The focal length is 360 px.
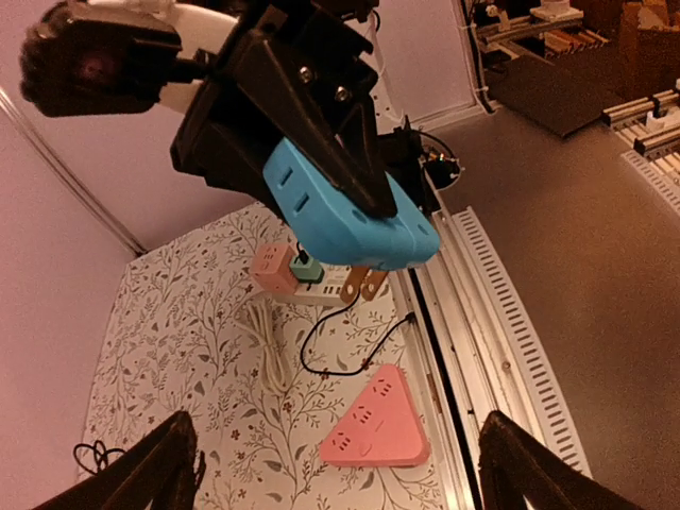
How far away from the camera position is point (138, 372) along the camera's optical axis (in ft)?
2.09

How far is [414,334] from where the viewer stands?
1.631 ft

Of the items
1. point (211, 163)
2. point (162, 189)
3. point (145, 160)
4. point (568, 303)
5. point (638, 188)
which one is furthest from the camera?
point (162, 189)

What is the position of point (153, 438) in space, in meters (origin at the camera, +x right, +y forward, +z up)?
(-0.046, 0.074, -0.047)

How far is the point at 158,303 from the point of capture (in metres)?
0.75

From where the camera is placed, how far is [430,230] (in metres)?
0.14

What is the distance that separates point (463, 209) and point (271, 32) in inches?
20.71

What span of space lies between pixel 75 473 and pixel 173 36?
32.98 inches

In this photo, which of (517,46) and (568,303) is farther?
(517,46)

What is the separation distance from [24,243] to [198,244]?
43.0cm

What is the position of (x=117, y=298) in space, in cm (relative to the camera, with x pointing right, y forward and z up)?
(-58.2, 83.7, -12.9)

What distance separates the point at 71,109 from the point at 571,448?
49.5 cm

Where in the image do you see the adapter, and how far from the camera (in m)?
(351, 218), 0.106 m

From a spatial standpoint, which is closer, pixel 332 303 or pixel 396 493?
pixel 396 493

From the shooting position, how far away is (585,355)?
0.37 meters

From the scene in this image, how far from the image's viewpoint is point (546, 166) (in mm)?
583

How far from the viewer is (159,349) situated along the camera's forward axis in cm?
65.7

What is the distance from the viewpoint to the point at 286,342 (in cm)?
55.9
